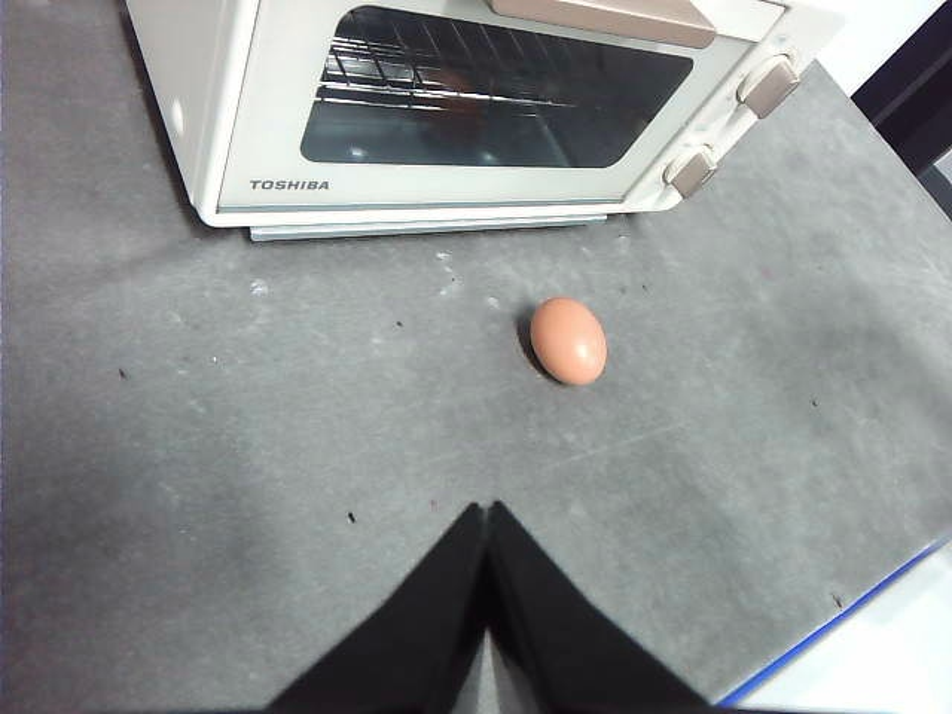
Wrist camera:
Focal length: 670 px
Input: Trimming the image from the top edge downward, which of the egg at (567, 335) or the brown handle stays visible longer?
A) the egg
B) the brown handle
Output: A)
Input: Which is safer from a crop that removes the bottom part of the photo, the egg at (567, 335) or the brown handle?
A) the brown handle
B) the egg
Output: A)
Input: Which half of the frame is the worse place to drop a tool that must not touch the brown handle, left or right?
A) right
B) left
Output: A)
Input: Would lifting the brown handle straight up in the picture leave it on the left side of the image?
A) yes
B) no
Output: B)
